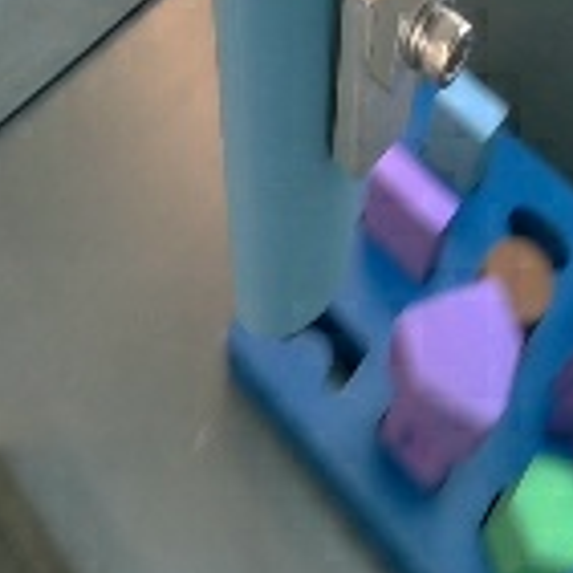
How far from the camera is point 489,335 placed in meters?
0.298

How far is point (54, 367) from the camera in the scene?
0.443 m

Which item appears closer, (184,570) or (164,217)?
(184,570)

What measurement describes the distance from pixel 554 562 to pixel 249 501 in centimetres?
18.4

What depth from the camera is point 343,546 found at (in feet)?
1.343

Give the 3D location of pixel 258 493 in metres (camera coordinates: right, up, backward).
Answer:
(-0.018, -0.099, -0.419)

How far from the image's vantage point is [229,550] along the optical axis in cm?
40.6

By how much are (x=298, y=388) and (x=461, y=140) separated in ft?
0.533

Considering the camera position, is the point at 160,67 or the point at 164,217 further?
the point at 160,67

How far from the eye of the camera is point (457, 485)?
1.235 ft

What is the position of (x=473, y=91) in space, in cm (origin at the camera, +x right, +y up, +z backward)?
(12.4, 9.7, -41.4)

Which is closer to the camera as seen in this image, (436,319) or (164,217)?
(436,319)

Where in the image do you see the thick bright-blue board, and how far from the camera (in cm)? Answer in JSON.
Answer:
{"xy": [461, 558], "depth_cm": 36.2}

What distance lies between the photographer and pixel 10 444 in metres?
0.425

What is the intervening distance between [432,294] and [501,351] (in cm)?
12.4

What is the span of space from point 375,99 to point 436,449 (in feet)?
0.746

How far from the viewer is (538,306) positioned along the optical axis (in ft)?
1.181

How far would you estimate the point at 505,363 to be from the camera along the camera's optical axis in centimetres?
29.3
